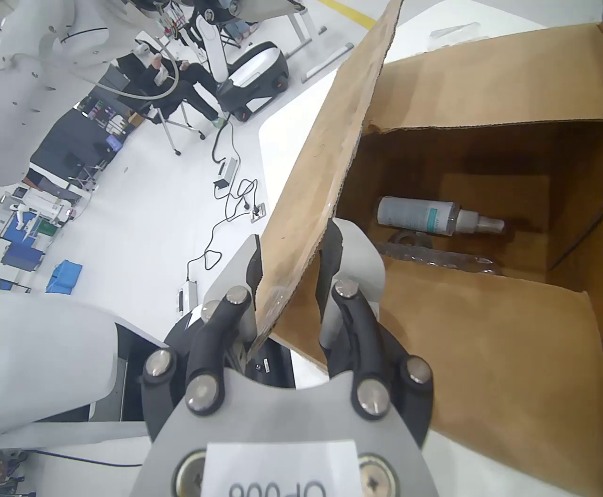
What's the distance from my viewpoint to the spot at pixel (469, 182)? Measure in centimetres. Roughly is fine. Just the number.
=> 28
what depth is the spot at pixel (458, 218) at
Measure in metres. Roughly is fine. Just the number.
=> 0.24
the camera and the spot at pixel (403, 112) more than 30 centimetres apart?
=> no
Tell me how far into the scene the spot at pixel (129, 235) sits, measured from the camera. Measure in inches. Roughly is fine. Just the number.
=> 100
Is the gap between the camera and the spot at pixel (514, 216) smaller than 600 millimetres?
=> yes
